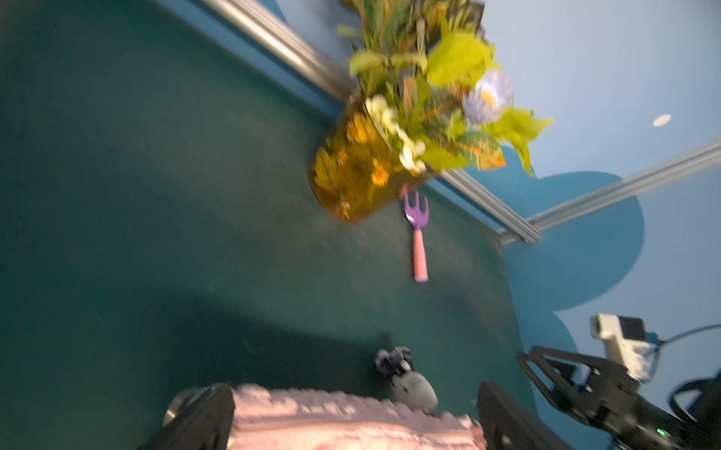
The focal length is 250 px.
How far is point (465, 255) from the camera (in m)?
0.641
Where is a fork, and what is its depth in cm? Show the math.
Pixel: (417, 216)
Opposite edges: (415, 202), (426, 280)
Span in the image = sqrt((426 - 415)**2 + (280 - 202)**2) = 79 px
Physical span ~ 15.9 cm
Depth = focal length * physical span / span in the image = 250 * 15.9 / 79 = 50.3 cm
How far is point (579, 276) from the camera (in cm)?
66.2
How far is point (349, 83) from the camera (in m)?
0.423
